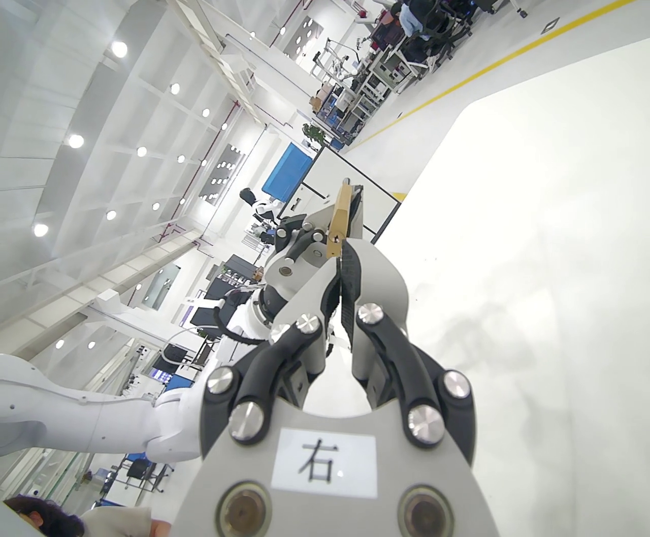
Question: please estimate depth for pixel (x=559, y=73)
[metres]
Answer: The camera is 0.326 m from pixel (x=559, y=73).

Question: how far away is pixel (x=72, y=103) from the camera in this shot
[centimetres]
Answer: Roughly 257.3 cm from the viewpoint.

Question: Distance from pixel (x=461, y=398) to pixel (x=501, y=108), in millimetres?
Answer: Estimated: 539 mm.

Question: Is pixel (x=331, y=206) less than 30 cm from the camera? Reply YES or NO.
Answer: YES

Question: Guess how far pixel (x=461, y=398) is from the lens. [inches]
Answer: Somewhere near 2.5 in.

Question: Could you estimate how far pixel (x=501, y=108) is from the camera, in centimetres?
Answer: It's about 41.3 cm away.

